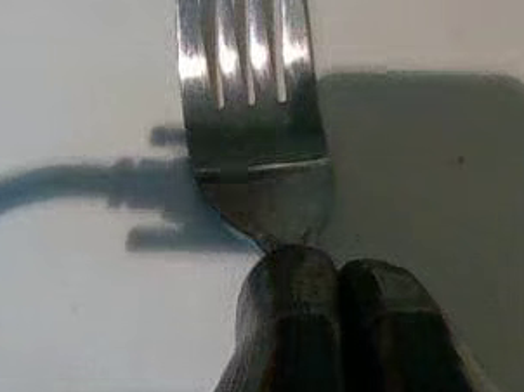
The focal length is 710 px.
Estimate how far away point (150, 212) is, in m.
0.123
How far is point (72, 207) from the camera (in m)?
0.122
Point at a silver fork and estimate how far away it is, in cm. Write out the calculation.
Position in the image: (262, 169)
Endpoints: (179, 76), (311, 56)
Apparent size = √((311 - 179)² + (76 - 56)²) = 134 px
Actual size ≈ 2.6 cm
Distance from the camera = focal length · actual size / apparent size = 710 · 2.6 / 134 = 13.8 cm
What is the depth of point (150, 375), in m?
0.112
